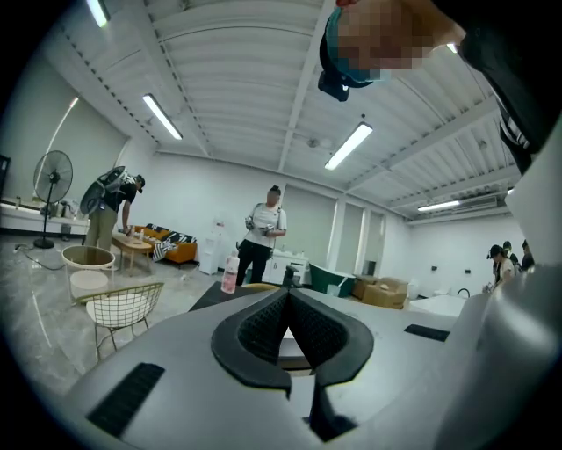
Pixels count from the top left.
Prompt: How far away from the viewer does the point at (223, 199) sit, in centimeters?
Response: Looks like 305.8 cm.

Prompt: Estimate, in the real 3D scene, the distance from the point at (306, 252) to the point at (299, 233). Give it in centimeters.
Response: Roughly 54.1 cm.

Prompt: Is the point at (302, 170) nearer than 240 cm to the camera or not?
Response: No.

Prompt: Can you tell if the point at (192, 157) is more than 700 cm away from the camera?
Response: No.

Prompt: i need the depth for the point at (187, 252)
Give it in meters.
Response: It's 2.478 m away.

